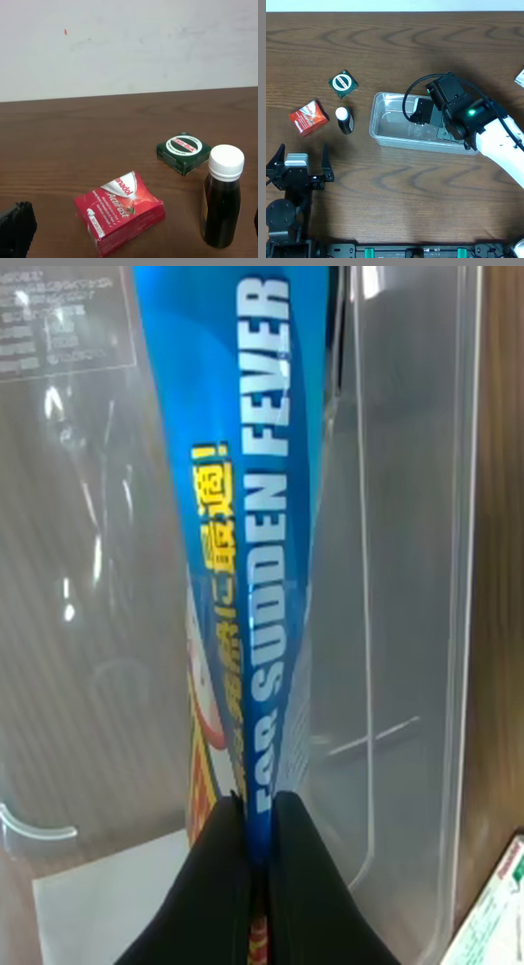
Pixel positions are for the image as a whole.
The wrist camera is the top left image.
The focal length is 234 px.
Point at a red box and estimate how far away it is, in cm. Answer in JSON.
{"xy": [120, 211], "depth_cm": 25.9}
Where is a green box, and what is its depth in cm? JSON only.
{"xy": [182, 152], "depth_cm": 35.6}
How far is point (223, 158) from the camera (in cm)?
20.5
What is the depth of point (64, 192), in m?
0.343
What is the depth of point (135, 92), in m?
0.629
